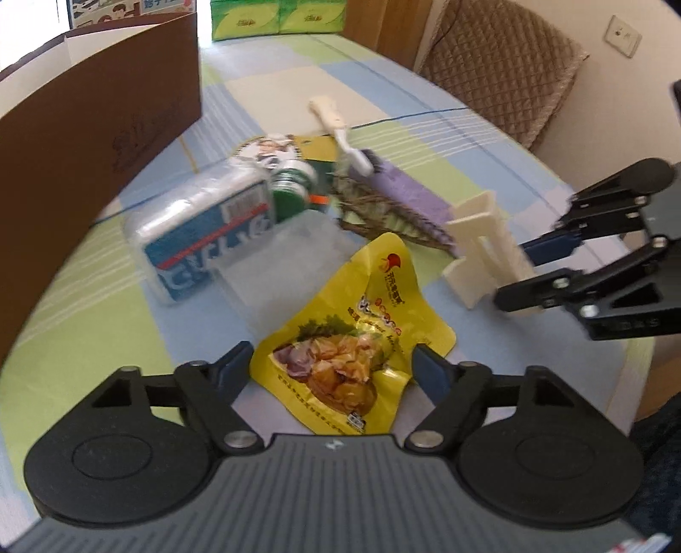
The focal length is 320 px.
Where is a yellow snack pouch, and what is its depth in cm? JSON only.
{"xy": [341, 340], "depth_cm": 14.9}
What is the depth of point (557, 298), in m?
0.138
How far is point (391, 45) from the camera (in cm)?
77.4
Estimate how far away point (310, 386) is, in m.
0.141
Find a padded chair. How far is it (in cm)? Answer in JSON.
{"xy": [502, 64], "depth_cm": 60.2}
